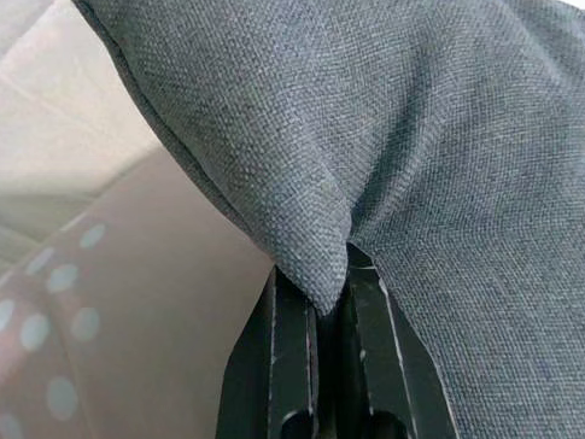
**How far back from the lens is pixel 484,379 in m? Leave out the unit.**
0.091

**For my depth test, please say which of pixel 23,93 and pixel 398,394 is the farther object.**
pixel 23,93

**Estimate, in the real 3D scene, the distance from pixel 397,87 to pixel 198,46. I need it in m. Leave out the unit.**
0.041

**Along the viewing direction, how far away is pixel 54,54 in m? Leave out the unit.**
0.435

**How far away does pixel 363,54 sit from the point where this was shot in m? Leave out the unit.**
0.091

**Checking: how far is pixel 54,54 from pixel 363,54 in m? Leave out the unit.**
0.429

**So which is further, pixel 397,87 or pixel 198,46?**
pixel 397,87

